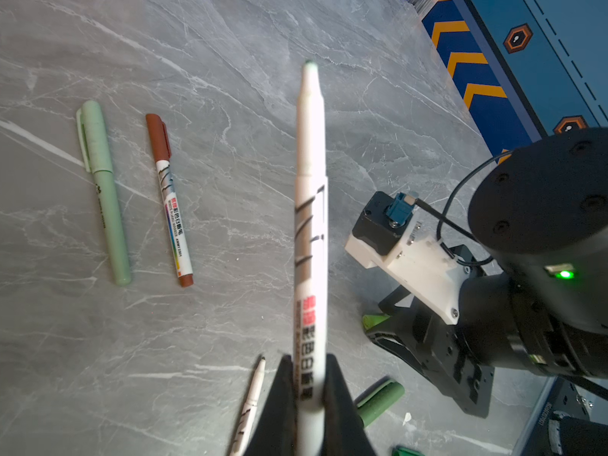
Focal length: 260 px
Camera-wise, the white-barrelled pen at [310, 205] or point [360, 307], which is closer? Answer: the white-barrelled pen at [310, 205]
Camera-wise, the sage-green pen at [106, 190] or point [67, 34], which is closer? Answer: the sage-green pen at [106, 190]
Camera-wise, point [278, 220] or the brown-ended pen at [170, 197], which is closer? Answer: the brown-ended pen at [170, 197]
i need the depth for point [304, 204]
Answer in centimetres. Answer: Looks like 7.3 cm.
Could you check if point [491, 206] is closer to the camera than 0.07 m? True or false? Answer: False
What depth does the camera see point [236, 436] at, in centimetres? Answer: 18.6 cm from the camera.
